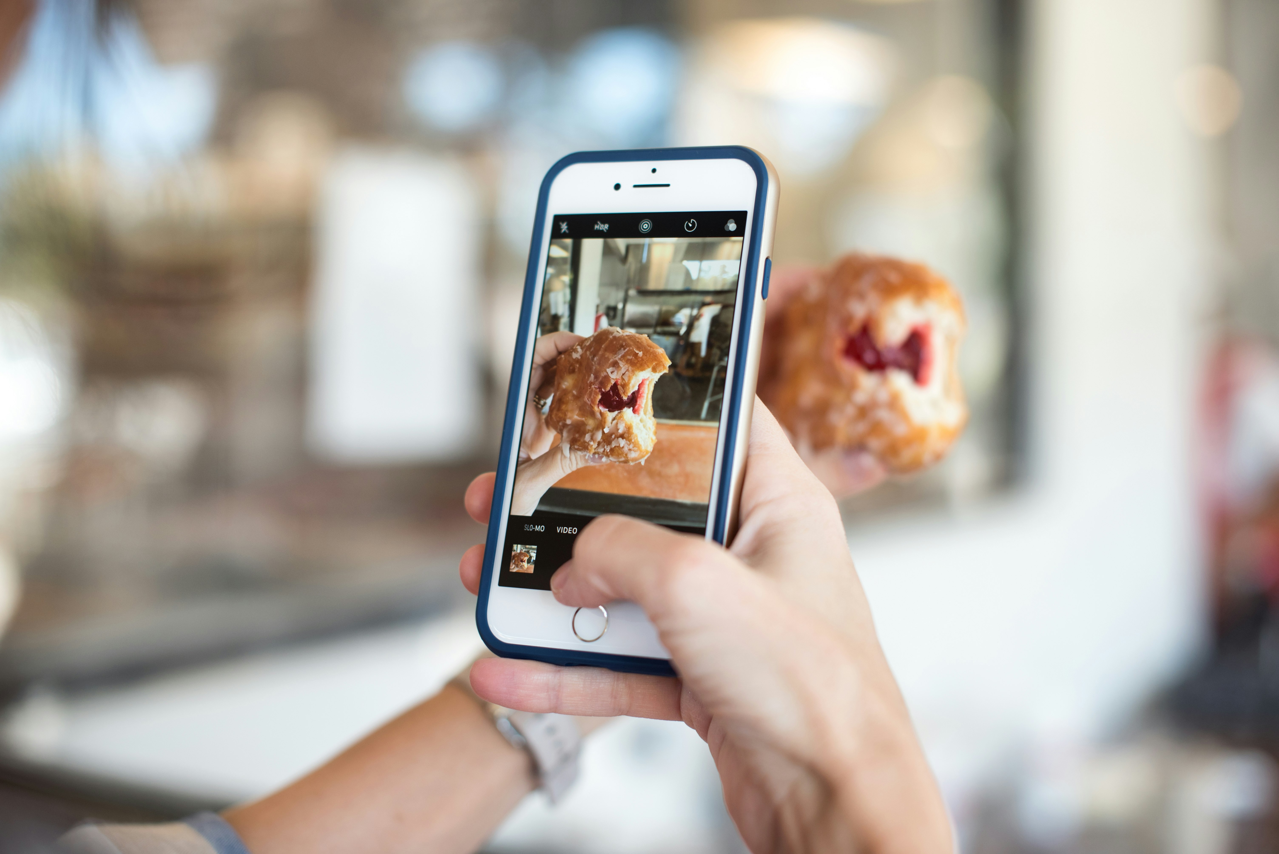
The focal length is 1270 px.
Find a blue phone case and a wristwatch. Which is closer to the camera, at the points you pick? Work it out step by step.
Blue phone case: at (514, 403), depth: about 35.6 cm
Wristwatch: at (536, 739), depth: about 44.0 cm
Compare the depths: 35.6 < 44.0
Answer: blue phone case
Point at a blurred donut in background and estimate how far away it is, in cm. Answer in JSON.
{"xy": [867, 362], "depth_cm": 41.2}
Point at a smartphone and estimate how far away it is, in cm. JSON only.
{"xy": [687, 412], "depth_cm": 33.7}
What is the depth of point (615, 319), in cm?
34.8
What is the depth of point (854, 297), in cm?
40.8
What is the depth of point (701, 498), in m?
0.333
